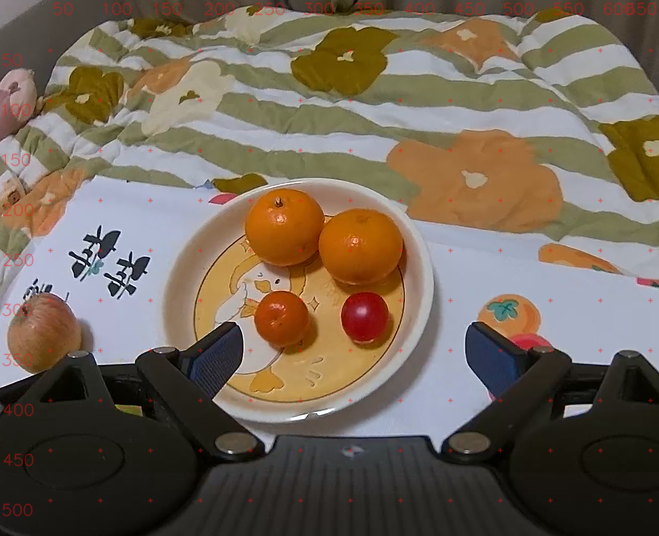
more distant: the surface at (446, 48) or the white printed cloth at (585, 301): The surface at (446, 48).
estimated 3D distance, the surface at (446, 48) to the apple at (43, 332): 36.3 inches.
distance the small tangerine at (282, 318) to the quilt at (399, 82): 24.3 inches.
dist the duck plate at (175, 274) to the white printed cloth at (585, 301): 12.4 inches.
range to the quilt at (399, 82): 27.6 inches.
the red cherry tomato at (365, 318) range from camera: 9.9 inches.
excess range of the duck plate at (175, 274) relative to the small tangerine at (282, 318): 1.6 inches.
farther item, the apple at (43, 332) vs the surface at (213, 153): The surface at (213, 153).
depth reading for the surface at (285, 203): 11.2 inches.
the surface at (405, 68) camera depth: 27.7 inches.
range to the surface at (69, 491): 1.6 inches.
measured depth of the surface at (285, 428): 9.6 inches.
